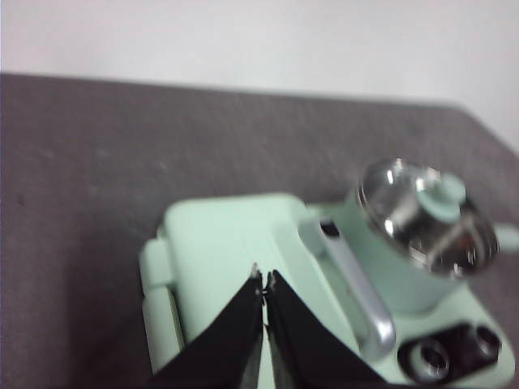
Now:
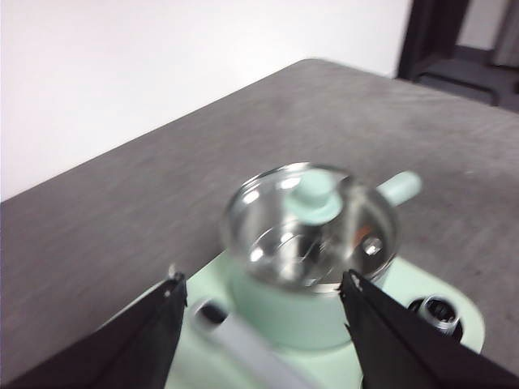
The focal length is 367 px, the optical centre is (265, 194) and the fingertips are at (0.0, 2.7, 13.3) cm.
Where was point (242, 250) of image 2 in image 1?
[368, 204]
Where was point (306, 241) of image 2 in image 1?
[413, 223]
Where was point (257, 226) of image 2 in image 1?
[384, 196]
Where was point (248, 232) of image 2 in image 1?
[374, 197]
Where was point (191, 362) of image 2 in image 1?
[296, 252]
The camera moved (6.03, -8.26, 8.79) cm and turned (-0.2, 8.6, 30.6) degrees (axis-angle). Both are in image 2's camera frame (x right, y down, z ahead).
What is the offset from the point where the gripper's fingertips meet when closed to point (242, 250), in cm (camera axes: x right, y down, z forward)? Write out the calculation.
Match in image 1: (368, 204)
Lens distortion: small
With the camera's turn undone = (368, 204) rotated by (0.2, -8.6, -30.6) degrees = (304, 164)
Disparity in y = 164 - 250 = -86 px
Pixels from centre = 164 - 194 = -30 px
Depth = (focal length * move down - pixels from centre * move ahead) / disparity = (367 * (-8.26) - (-30) * 8.79) / (-86) = (-3031.42 - (-263.7)) / (-86) = -2767.72 / (-86) = 32.2 cm
Right of the camera = (x - centre x) * depth / focal length = (242 - 265) * 32.2 / 367 = -2.0 cm
Down from the camera = (y - centre y) * depth / focal length = (250 - 194) * 32.2 / 367 = 4.9 cm
From the fingertips = (right, down, depth) - fingertips = (-2.0, 4.9, 32.2) - (0.0, 2.7, 13.3) = (-2.0, 2.2, 18.9) cm
Is that point where the fingertips would close? no
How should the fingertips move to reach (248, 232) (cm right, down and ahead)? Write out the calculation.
Match in image 1: (374, 197)
Lens distortion: small
With the camera's turn undone = (374, 197) rotated by (0.2, -8.6, -30.6) degrees = (305, 156)
Disparity in y = 156 - 232 = -76 px
Pixels from centre = 156 - 194 = -38 px
Depth = (focal length * move down - pixels from centre * move ahead) / disparity = (367 * (-8.26) - (-38) * 8.79) / (-76) = (-3031.42 - (-334.02)) / (-76) = -2697.4 / (-76) = 35.5 cm
Right of the camera = (x - centre x) * depth / focal length = (248 - 265) * 35.5 / 367 = -1.6 cm
Down from the camera = (y - centre y) * depth / focal length = (232 - 194) * 35.5 / 367 = 3.7 cm
From the fingertips = (right, down, depth) - fingertips = (-1.6, 3.7, 35.5) - (0.0, 2.7, 13.3) = (-1.6, 1.0, 22.2) cm
Is that point where the fingertips would close? no
